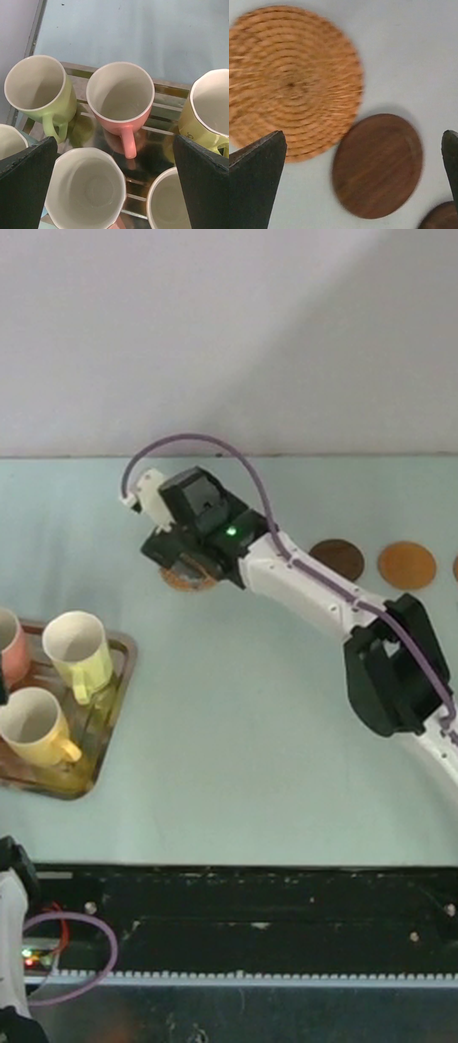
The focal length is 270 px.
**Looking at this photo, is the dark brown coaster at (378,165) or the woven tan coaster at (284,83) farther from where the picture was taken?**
dark brown coaster

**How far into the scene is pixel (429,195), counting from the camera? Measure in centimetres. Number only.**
26

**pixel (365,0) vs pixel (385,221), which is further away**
pixel (385,221)

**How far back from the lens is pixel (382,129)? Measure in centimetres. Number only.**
22

